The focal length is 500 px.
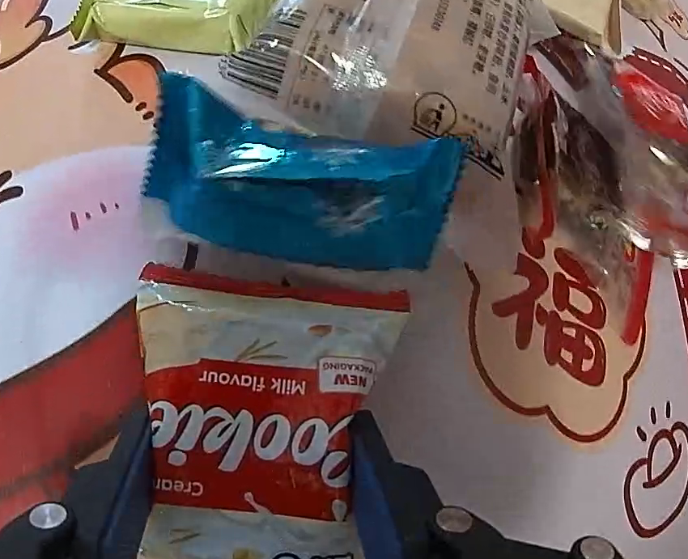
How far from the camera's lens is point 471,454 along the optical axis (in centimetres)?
13.0

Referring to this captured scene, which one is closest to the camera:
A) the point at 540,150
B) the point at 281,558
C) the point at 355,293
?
the point at 281,558

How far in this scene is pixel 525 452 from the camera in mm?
133

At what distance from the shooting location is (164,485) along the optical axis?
94 millimetres

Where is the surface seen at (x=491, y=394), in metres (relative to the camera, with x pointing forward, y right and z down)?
(0.136, 0.043, 0.032)

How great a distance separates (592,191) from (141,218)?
0.136 metres

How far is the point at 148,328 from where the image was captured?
10.4 centimetres

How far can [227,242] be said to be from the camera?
4.27 inches

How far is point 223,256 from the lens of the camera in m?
0.129

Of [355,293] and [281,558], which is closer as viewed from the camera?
[281,558]

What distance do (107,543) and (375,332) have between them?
0.072 m

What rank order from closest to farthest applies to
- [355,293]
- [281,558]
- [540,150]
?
[281,558]
[355,293]
[540,150]

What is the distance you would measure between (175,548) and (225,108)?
0.099 metres

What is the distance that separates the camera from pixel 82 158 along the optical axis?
0.129 metres

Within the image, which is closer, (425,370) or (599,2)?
(425,370)

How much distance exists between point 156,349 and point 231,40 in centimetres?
9.9

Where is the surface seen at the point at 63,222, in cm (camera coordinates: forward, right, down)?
(12.2, -7.7, -1.7)

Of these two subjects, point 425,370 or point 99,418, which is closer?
point 99,418

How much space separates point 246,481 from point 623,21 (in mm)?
280

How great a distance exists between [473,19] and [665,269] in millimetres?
121

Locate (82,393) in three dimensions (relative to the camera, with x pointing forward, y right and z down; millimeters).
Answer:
(111, -65, 29)

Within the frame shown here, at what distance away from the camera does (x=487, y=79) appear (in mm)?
116

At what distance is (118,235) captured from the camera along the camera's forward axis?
0.410 ft
